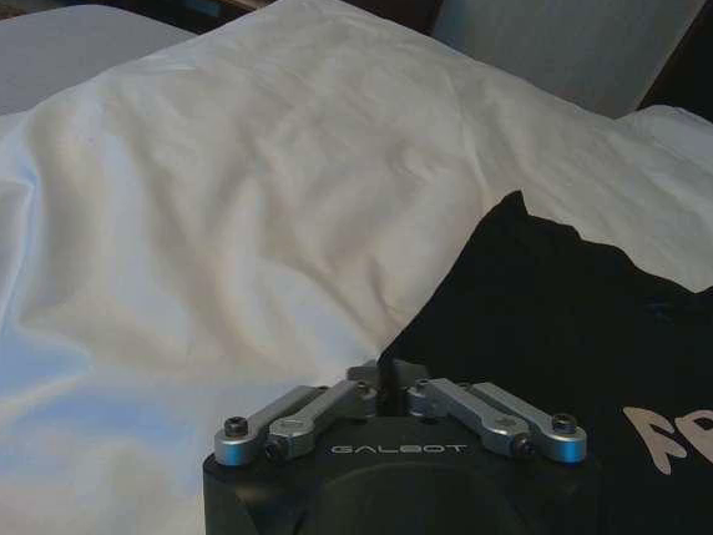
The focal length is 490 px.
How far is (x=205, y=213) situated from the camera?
310 millimetres

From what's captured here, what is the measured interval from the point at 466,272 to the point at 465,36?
10.342ft

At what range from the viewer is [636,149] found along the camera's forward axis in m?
0.962

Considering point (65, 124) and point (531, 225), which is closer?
point (65, 124)

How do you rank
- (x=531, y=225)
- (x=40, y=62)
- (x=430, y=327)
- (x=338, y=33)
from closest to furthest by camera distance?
(x=430, y=327) < (x=531, y=225) < (x=40, y=62) < (x=338, y=33)

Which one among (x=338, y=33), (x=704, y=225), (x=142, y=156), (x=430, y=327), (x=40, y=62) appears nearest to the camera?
(x=430, y=327)

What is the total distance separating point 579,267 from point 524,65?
10.314ft

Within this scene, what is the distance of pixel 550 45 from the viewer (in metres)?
3.056

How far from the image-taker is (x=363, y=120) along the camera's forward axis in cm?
56.5

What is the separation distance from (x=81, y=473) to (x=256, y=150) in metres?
0.284

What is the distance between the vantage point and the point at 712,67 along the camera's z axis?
9.463 ft

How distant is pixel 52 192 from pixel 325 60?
571 millimetres

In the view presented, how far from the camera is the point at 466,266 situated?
12.98 inches

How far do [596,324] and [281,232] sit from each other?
0.774 ft

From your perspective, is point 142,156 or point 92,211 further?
point 142,156

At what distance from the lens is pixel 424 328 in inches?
10.75

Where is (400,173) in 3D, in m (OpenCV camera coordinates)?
(0.042, -0.088, 0.461)

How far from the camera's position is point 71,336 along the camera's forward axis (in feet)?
0.692

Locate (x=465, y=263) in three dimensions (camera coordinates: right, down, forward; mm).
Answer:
(74, -2, 331)

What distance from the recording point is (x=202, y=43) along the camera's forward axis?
26.68 inches

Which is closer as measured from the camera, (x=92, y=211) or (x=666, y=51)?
(x=92, y=211)

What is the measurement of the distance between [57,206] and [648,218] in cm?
63.7

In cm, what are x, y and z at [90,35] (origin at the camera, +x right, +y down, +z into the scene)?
(-56.5, -49.3, 103.1)
